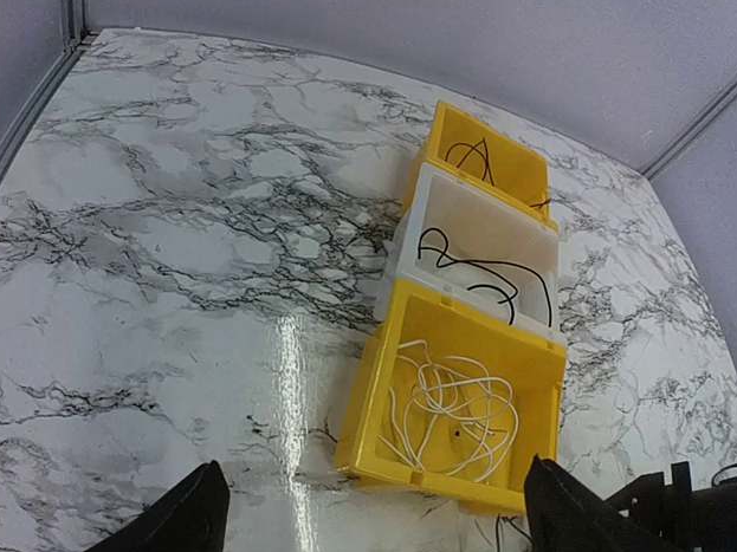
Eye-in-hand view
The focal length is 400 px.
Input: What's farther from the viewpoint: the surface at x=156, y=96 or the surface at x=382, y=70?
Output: the surface at x=382, y=70
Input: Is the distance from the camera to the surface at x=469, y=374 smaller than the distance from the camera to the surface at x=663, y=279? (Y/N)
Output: Y
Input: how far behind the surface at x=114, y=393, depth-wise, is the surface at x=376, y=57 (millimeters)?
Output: approximately 331 millimetres
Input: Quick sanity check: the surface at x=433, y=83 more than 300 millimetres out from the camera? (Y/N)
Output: Y
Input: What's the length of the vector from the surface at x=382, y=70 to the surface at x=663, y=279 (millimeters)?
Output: approximately 578 millimetres
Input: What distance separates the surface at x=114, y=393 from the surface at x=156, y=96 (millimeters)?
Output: approximately 310 millimetres
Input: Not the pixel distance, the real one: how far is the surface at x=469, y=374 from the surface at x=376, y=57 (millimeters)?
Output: approximately 483 millimetres
